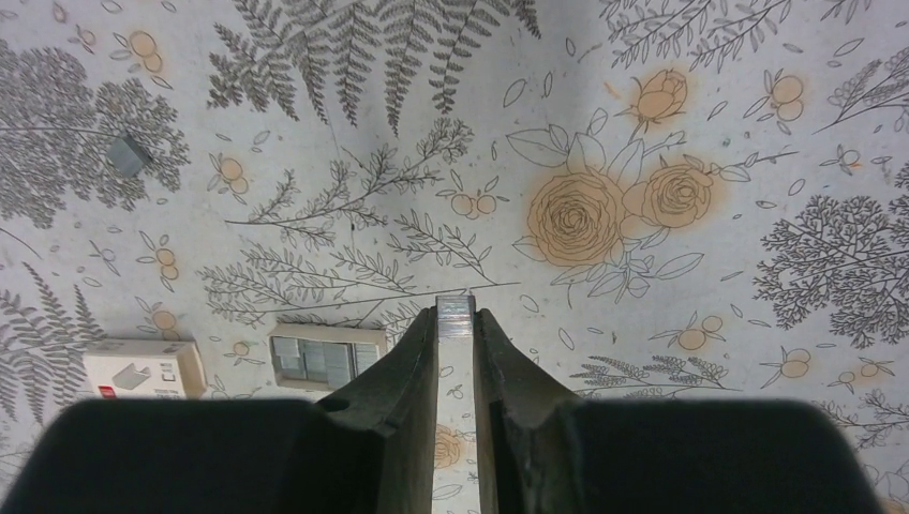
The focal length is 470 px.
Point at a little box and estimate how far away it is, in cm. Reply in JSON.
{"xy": [134, 368], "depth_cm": 23.3}
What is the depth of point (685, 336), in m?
0.208
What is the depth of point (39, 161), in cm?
21.8
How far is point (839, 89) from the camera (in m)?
0.168
